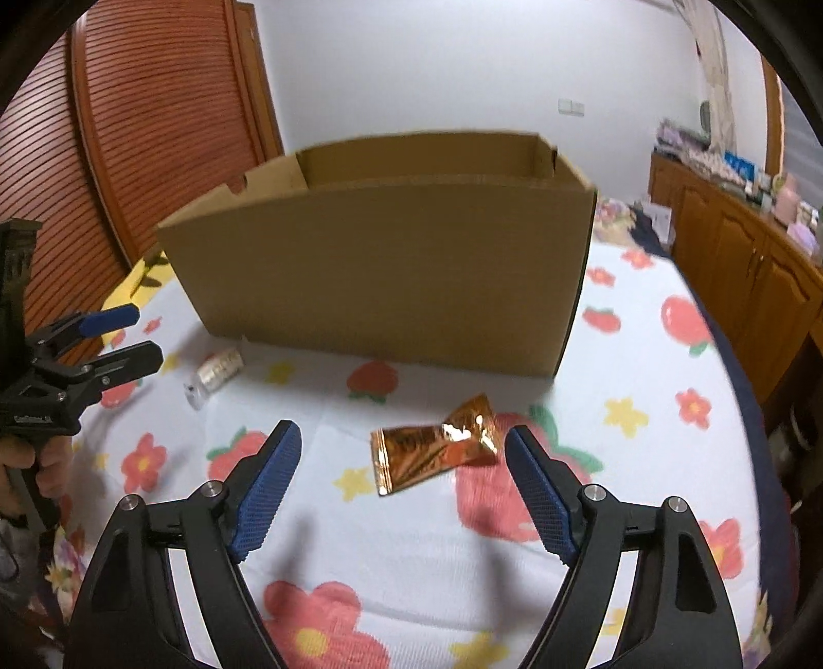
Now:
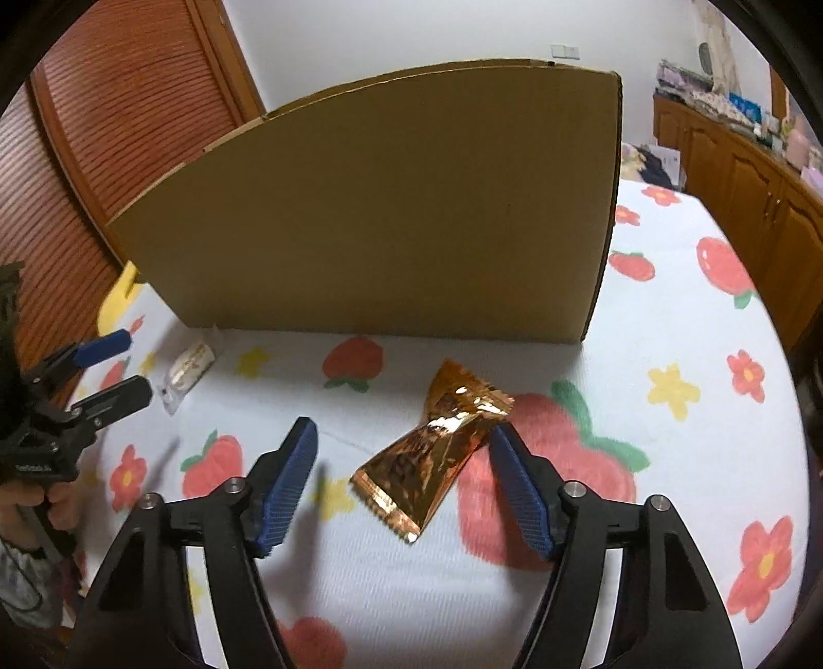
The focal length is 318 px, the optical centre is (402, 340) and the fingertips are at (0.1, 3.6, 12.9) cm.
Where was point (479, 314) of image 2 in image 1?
[475, 350]
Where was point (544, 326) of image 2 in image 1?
[523, 364]
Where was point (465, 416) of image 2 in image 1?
[466, 428]
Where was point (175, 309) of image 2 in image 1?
[204, 318]
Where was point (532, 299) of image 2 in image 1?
[516, 342]
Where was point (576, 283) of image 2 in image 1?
[549, 336]
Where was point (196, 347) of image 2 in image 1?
[226, 353]
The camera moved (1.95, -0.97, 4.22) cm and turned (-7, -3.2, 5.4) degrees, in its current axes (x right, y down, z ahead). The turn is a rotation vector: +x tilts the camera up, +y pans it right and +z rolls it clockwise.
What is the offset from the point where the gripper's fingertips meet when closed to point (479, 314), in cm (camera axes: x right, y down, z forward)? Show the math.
Match in image 1: (475, 350)
Lens distortion: too large to triangulate
Estimated depth ≈ 14.2 cm
Right of the camera = (x − centre x) × depth ÷ focal length = (479 − 402) × 14.2 ÷ 318 = 3.4 cm
Down from the camera = (y − centre y) × depth ÷ focal length = (314 − 340) × 14.2 ÷ 318 = -1.2 cm
From the fingertips = (right, down, depth) − fingertips = (3.4, -1.2, 14.2) − (0.1, 3.6, 12.9) = (3.3, -4.8, 1.3) cm
If I closed now, would that point be between the fingertips? no
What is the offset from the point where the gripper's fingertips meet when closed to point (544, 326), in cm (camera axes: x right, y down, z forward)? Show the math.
Match in image 1: (523, 364)
Lens distortion: too large to triangulate
Estimated depth ≈ 13.6 cm
Right of the camera ≈ 6.5 cm
Down from the camera ≈ -0.7 cm
From the fingertips = (right, down, depth) − fingertips = (6.5, -0.7, 13.6) − (0.1, 3.6, 12.9) = (6.4, -4.3, 0.7) cm
If I closed now, would that point be between the fingertips? no
